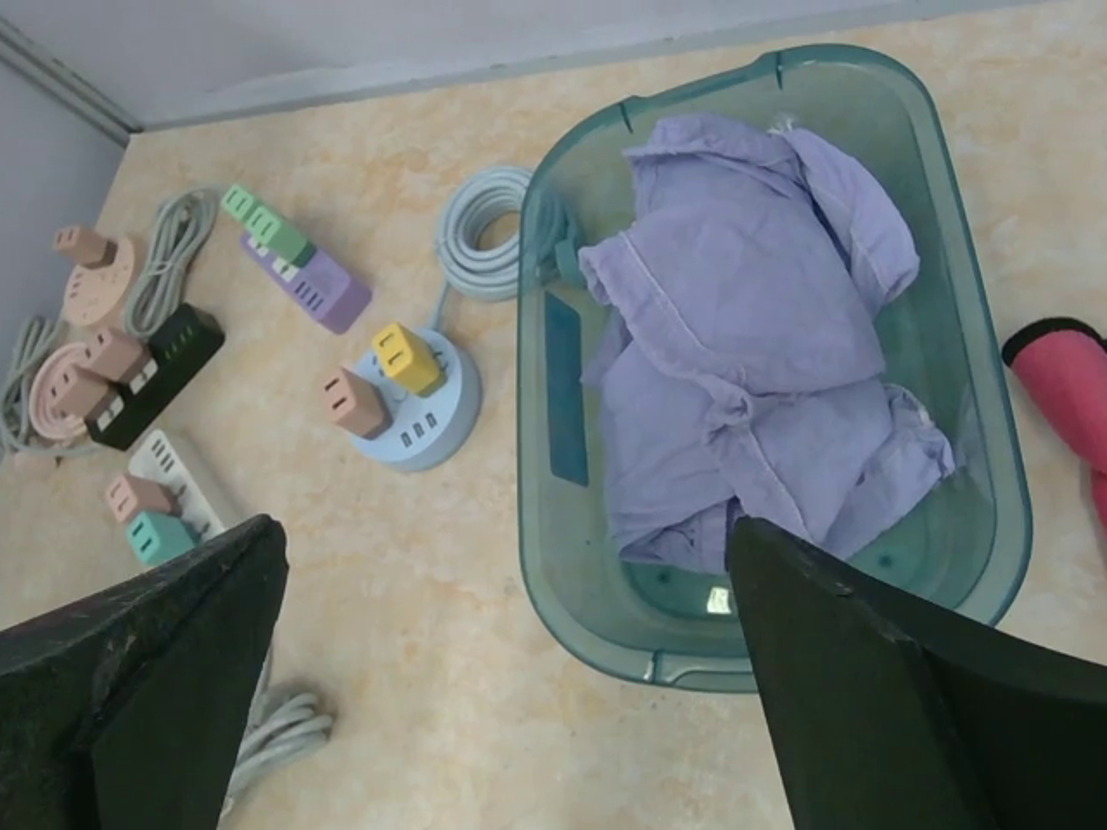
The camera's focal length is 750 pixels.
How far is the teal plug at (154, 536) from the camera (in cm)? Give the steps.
True size ≈ 4.1 cm
Edges: (134, 547), (183, 522)
Apparent size = √((183 - 134)² + (547 - 522)²) = 55 px
Depth = focal length · true size / apparent size = 750 · 4.1 / 55 = 55.9 cm
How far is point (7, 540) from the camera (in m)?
0.77
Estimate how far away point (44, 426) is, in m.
0.75
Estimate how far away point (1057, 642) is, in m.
0.38
